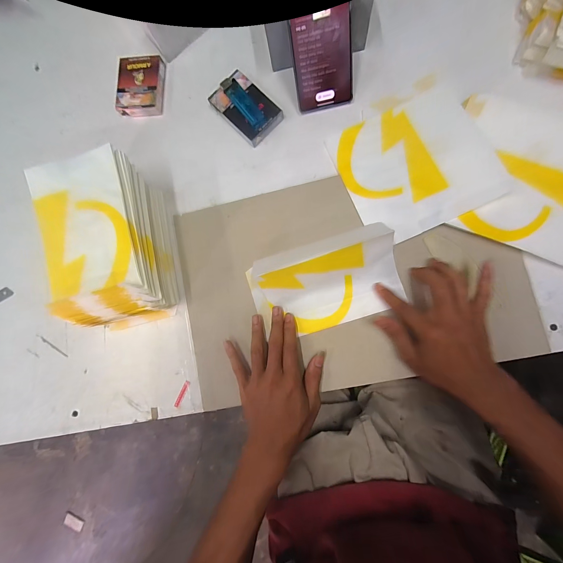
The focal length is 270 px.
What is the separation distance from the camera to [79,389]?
1.382 feet

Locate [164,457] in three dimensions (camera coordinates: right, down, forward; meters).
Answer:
(-0.486, 0.729, 1.137)

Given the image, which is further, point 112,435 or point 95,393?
point 112,435

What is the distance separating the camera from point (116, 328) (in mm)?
415

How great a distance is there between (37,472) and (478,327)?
5.874 ft

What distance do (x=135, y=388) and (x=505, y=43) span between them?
0.72m

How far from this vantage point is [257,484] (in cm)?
32.5

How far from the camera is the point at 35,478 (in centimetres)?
122.5

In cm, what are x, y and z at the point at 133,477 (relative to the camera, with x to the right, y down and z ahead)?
(-61.9, 82.0, 114.7)

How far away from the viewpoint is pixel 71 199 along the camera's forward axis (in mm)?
328

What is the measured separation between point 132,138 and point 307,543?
64.7 cm

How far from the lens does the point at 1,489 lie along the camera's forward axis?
123.5 centimetres

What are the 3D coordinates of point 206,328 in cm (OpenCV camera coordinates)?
(-10.8, 6.8, 39.7)

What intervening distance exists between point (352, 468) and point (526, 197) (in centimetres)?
43.9

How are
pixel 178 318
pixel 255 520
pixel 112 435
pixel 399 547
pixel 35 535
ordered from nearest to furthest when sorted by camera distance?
pixel 399 547
pixel 255 520
pixel 178 318
pixel 112 435
pixel 35 535

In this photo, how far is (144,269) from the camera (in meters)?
0.33

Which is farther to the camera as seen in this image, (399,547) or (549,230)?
(549,230)

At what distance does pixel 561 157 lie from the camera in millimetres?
351

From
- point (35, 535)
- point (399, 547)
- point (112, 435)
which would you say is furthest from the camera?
point (35, 535)

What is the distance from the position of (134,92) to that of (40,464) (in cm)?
160.9

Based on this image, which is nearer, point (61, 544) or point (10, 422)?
point (10, 422)

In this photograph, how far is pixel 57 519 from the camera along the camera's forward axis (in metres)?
1.23

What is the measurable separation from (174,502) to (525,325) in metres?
1.38
